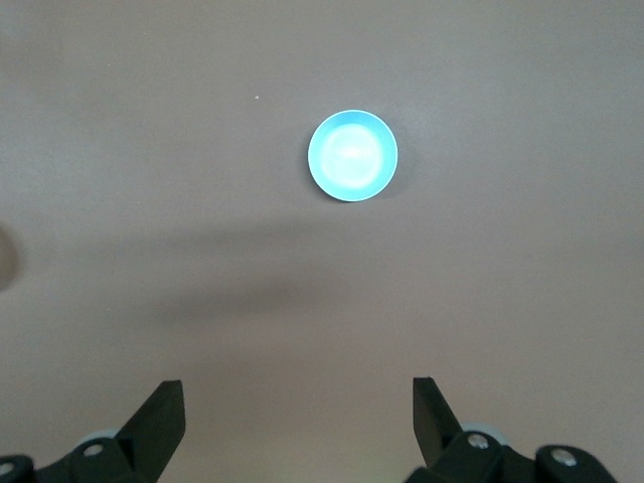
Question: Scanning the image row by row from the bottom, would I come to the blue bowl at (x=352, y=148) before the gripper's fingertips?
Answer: No.

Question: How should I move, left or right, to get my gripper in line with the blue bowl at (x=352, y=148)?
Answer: Right, that's it.

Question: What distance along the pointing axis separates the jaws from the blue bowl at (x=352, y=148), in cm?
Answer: 41.4cm or so.

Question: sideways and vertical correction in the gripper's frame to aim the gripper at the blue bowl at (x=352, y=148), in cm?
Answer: Go 5.5cm to the right and 14.8cm up.

